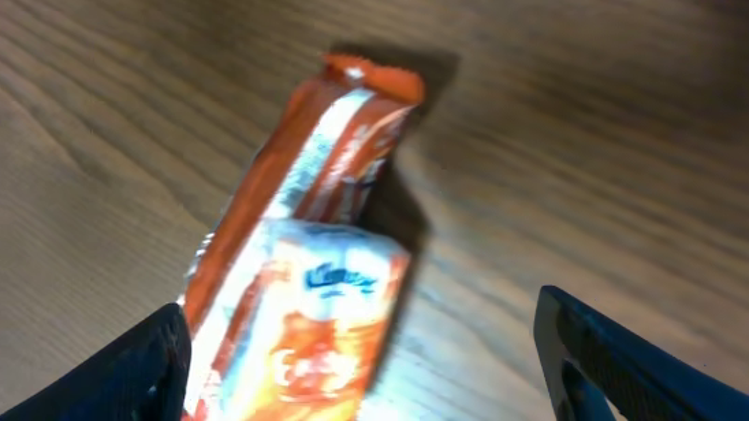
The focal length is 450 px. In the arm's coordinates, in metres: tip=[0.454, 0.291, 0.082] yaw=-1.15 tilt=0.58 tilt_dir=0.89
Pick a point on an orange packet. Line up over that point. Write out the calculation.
Orange packet: at (328, 161)
Where the gripper would land: (401, 287)
Error right in the picture: about -0.026 m
Error up in the picture: about 0.045 m
Picture right, in the arm's axes = (cos(yaw), sin(yaw)) = (cos(-1.15), sin(-1.15)) = (0.408, -0.913)
Picture up, in the arm's axes = (-sin(yaw), cos(yaw)) = (0.913, 0.408)
Move = error right * picture right + error up * picture up = -0.026 * (0.408, -0.913) + 0.045 * (0.913, 0.408) = (0.030, 0.042) m
Target = tip + move = (0.454, 0.291) + (0.030, 0.042) = (0.484, 0.333) m
Distance to move = sqrt(0.030^2 + 0.042^2) = 0.052 m
Lined up already (within 0.02 m)? 0.052 >= 0.02, so no
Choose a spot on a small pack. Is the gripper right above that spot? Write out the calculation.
Small pack: at (328, 327)
Where the gripper would land: (401, 287)
Error right in the picture: about -0.021 m
Error up in the picture: about -0.012 m
Picture right, in the arm's axes = (cos(yaw), sin(yaw)) = (cos(-1.15), sin(-1.15)) = (0.408, -0.913)
Picture up, in the arm's axes = (-sin(yaw), cos(yaw)) = (0.913, 0.408)
Move = error right * picture right + error up * picture up = -0.021 * (0.408, -0.913) + (-0.012) * (0.913, 0.408) = (-0.020, 0.014) m
Target = tip + move = (0.454, 0.291) + (-0.020, 0.014) = (0.434, 0.305) m
Distance to move = sqrt((-0.020)^2 + 0.014^2) = 0.024 m
Lined up (within 0.02 m)? 0.024 >= 0.02, so no
